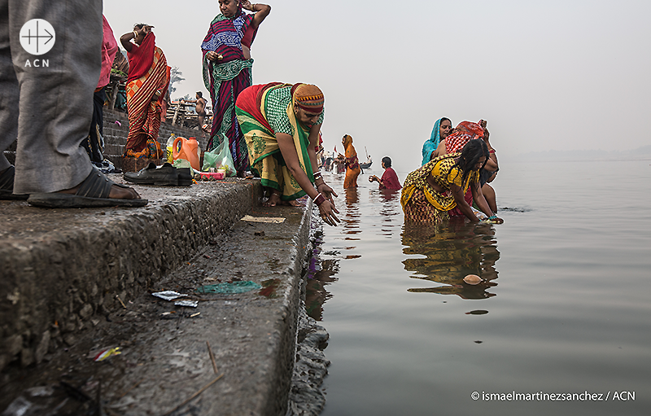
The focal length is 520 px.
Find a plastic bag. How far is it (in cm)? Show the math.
Position in the image: (220, 158)
Endpoints: (207, 171), (228, 139)
Span in the image = sqrt((228 - 207)**2 + (171 - 139)**2) = 38 px
Physical span ~ 33.5 cm
Depth = focal length * physical span / span in the image = 520 * 33.5 / 38 = 458.4 cm
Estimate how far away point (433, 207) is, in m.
4.651
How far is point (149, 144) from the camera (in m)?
5.825
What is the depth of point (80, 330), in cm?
164.3
